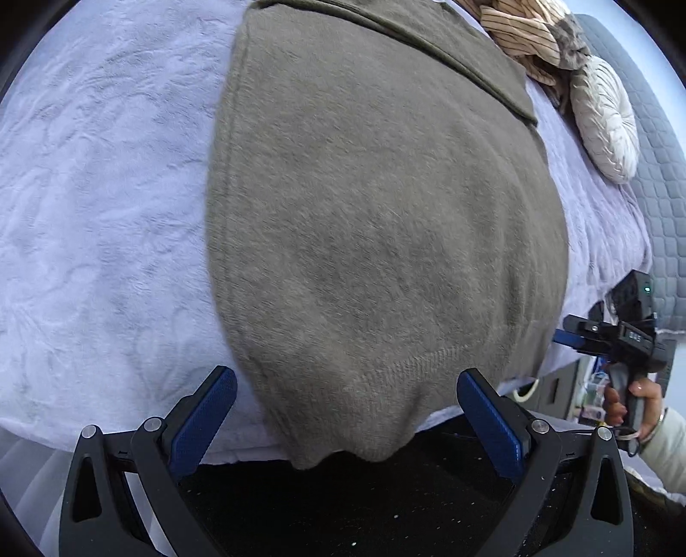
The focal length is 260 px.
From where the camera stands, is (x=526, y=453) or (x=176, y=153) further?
(x=176, y=153)

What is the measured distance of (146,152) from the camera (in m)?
0.103

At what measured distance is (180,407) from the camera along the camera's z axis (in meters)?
0.074

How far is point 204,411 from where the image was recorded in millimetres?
78

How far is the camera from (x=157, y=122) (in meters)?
0.103

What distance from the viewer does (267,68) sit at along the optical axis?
122mm

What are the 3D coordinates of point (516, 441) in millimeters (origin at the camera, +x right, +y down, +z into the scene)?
(52, 46, 57)

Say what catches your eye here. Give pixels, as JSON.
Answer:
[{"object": "grey-brown knit garment", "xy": [377, 222]}, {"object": "pale lilac blanket", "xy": [98, 205]}, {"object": "round pleated cream cushion", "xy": [604, 124]}, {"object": "quilted grey headboard", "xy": [660, 172]}, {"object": "striped tan cloth", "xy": [519, 34]}]

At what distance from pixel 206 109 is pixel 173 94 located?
1.16 inches

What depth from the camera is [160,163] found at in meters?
0.108

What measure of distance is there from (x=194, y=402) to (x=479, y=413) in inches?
4.23

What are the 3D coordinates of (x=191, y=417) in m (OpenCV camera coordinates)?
(-0.052, 0.043, 0.070)

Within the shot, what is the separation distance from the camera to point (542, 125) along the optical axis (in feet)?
1.063

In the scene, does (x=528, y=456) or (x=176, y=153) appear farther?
(x=176, y=153)

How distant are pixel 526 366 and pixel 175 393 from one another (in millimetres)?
309

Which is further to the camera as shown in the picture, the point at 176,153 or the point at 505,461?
the point at 176,153

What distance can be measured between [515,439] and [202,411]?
0.344 ft

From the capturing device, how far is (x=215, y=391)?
0.089 m
